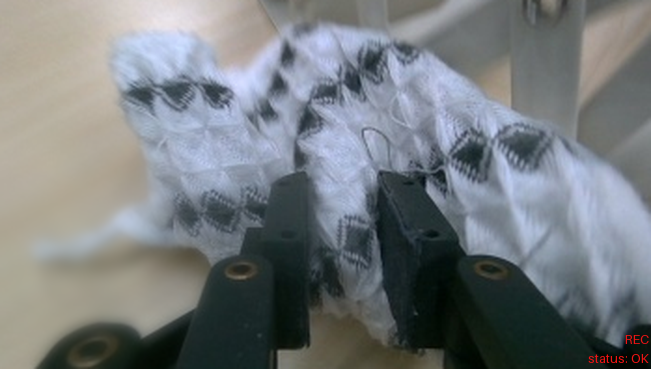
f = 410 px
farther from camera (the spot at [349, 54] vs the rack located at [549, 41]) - The spot at [349, 54]
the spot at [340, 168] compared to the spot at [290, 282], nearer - The spot at [290, 282]
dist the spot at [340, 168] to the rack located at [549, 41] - 2 inches
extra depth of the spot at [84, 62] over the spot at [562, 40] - 4 inches
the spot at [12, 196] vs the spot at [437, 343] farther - The spot at [12, 196]
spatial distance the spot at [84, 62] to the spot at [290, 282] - 7 inches
